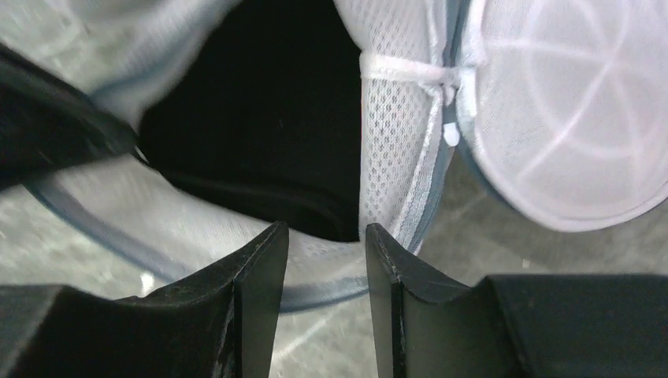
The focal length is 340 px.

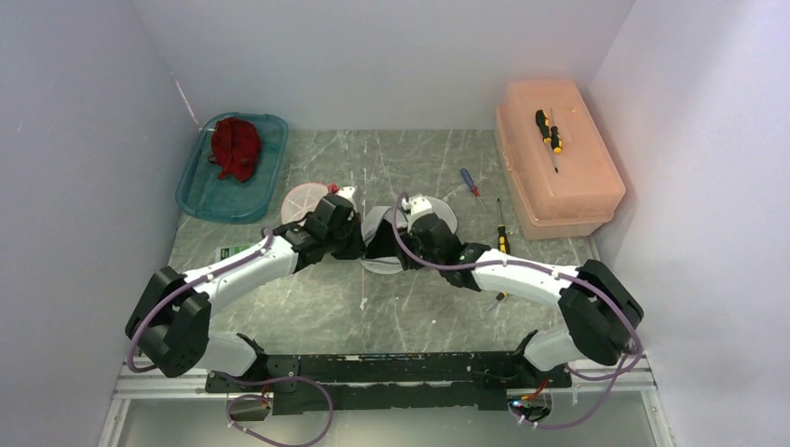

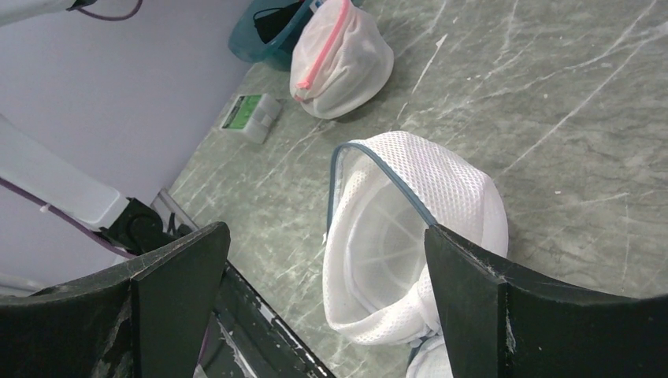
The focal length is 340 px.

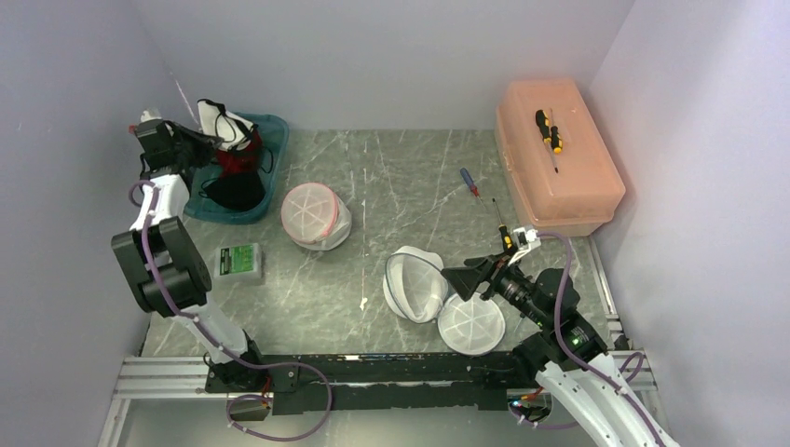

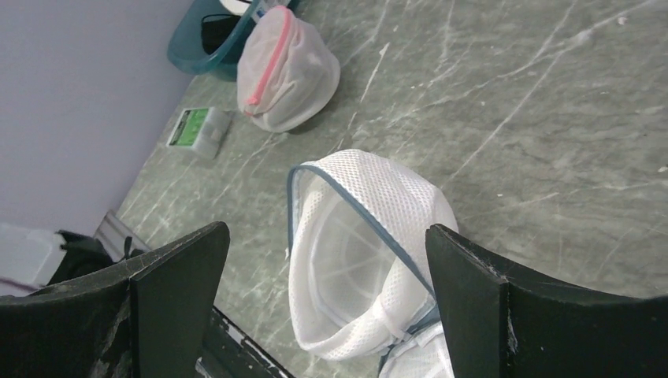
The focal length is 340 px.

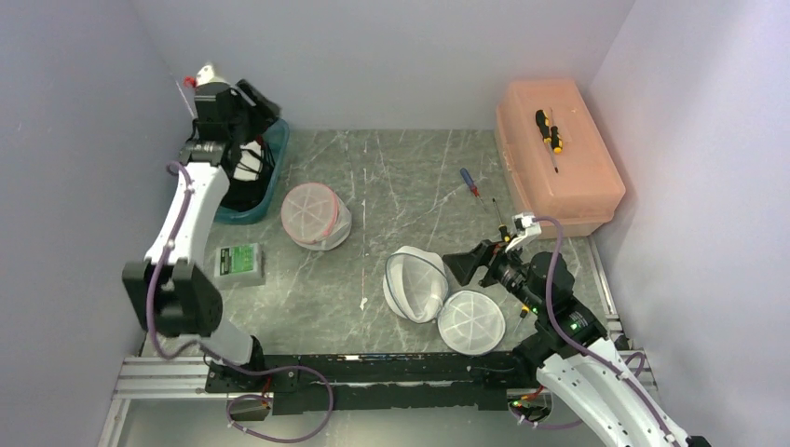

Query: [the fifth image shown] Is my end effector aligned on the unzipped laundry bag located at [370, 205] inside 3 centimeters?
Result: Nope
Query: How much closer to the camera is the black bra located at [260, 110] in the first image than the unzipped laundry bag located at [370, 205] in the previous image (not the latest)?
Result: 6.0 centimeters
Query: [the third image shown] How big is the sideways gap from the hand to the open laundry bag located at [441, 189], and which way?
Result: Right by 7.9 centimeters
